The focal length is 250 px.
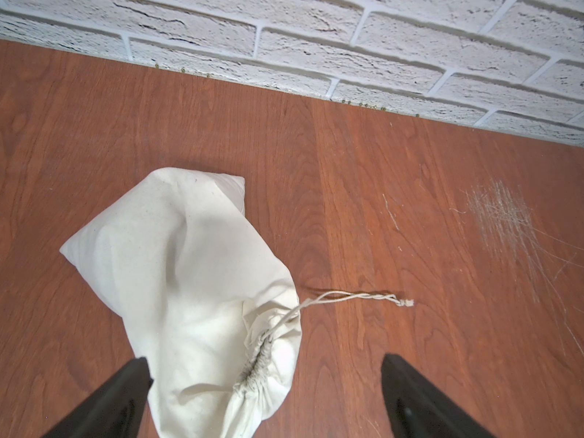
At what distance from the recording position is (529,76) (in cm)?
42.9

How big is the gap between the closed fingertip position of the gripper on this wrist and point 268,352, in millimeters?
113

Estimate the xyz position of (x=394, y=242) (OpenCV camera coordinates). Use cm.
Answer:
(13.0, 2.9, 33.3)

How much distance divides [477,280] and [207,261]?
34.6 centimetres

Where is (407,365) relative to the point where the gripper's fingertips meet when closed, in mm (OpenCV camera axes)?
(49, -6, -7)

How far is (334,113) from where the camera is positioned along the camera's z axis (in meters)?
0.396

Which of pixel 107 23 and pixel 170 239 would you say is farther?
pixel 107 23

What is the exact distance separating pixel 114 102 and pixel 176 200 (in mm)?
206

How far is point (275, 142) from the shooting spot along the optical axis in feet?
1.127

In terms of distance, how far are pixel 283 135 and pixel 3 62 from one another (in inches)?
14.46

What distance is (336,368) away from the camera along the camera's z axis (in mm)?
251

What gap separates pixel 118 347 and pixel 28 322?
0.263 feet

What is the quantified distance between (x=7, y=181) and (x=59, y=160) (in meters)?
0.050

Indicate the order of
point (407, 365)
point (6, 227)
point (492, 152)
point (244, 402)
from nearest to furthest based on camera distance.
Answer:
point (407, 365), point (244, 402), point (6, 227), point (492, 152)

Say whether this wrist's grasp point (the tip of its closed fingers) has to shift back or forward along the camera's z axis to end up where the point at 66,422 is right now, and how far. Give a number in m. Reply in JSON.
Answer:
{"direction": "back", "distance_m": 0.037}

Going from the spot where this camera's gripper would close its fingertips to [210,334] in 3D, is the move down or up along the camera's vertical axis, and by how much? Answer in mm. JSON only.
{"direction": "down", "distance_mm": 35}

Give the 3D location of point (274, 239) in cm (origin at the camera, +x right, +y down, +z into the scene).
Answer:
(-2.2, 2.3, 28.6)

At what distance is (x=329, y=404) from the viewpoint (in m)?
0.236

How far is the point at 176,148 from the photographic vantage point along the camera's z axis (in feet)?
0.976

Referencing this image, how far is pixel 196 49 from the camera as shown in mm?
345

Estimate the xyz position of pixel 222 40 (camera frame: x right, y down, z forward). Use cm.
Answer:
(-9.9, -23.3, 33.9)

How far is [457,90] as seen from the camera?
1.445 ft

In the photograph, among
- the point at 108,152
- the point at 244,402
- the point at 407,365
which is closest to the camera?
the point at 407,365

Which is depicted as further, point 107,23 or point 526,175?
point 526,175

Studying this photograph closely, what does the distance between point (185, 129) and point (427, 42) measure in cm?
35.3

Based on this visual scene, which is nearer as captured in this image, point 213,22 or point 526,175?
point 213,22

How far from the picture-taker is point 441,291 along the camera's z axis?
32.3 centimetres
